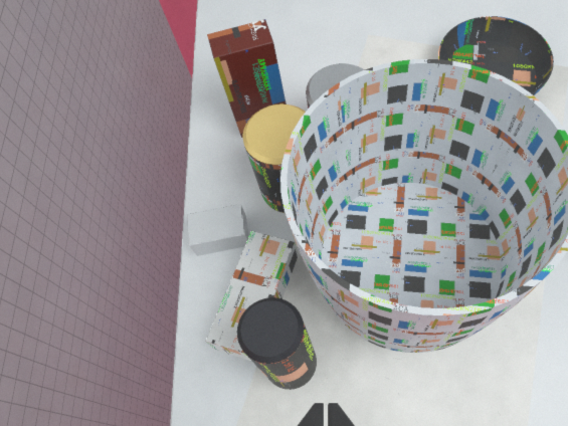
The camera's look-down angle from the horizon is 60 deg.
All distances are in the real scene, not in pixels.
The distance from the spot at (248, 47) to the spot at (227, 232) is 8 inches.
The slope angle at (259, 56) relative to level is 90 deg.
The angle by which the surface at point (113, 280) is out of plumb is 0 deg.
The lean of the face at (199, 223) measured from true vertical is 90 deg.
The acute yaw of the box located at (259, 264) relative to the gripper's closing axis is 72 deg.
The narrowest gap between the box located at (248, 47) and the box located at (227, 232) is 4 inches.
